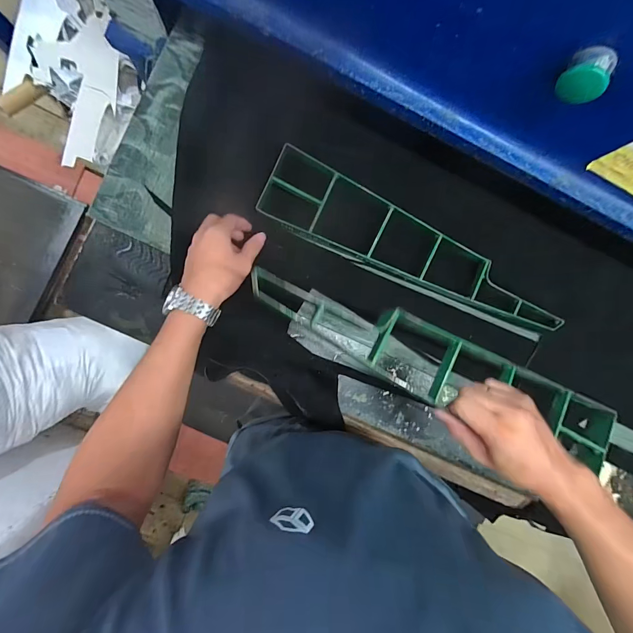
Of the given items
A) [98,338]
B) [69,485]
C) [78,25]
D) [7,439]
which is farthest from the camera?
[98,338]

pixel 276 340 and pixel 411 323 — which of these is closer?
pixel 411 323

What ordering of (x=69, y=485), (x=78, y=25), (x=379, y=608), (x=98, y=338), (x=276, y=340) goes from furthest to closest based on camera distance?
(x=98, y=338) → (x=78, y=25) → (x=276, y=340) → (x=69, y=485) → (x=379, y=608)

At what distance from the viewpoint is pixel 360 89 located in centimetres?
40.9

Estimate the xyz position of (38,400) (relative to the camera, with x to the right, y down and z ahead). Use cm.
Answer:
(-91.8, 27.8, 108.8)

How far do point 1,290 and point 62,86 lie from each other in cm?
89.1

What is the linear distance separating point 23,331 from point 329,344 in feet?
3.737

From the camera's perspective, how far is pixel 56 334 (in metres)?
1.142

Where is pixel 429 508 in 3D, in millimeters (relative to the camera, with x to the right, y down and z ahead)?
(98, 165, 283)

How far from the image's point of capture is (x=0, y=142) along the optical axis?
53.42 inches

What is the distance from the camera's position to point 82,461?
0.320 metres

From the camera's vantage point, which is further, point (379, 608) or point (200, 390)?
point (200, 390)

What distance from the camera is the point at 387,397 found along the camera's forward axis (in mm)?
544

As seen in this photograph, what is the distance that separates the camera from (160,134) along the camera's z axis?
1.601ft

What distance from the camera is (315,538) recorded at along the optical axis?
8.55 inches

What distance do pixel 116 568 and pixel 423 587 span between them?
0.225 metres

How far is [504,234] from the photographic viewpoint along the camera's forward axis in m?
0.543

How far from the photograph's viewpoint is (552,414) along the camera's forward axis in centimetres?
41.7

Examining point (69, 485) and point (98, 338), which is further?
point (98, 338)

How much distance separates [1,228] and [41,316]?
36.3cm

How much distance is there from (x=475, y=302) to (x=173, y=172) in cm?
49.3

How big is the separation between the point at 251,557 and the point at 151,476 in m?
0.207

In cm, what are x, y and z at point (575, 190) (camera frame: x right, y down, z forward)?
(33.4, -16.2, 42.4)
